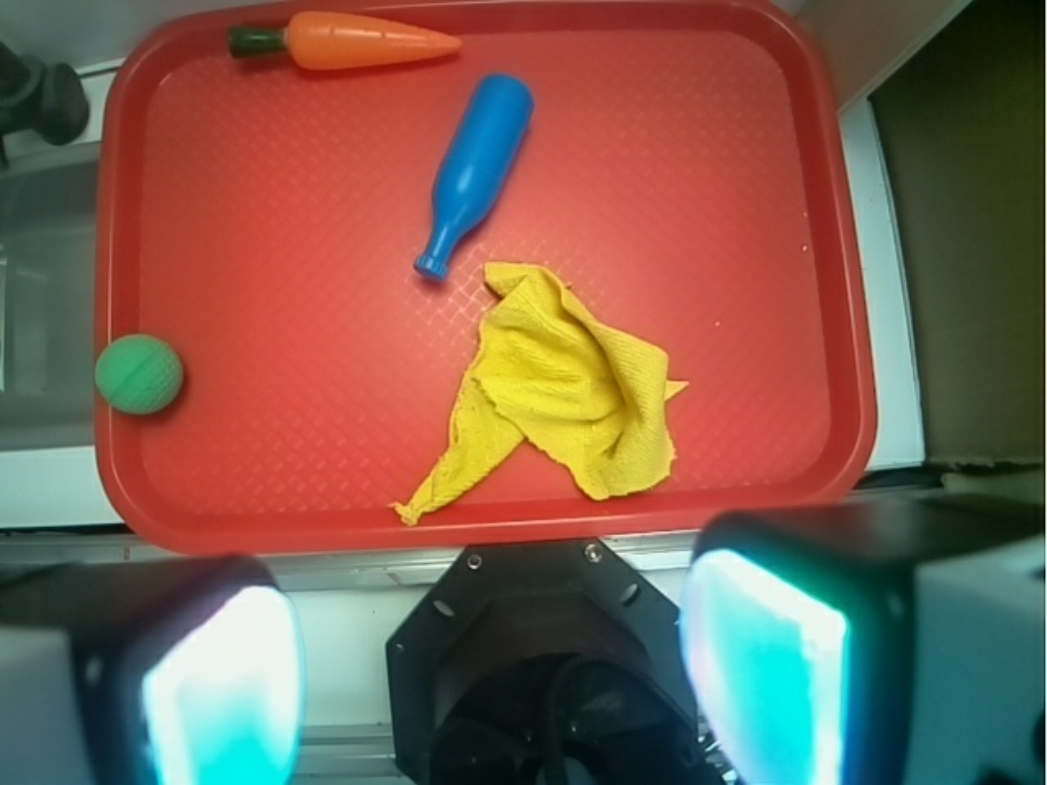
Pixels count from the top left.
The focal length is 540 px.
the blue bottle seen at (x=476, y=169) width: 0.034 m
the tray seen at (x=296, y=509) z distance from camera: 0.286 m
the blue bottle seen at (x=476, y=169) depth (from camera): 0.274 m
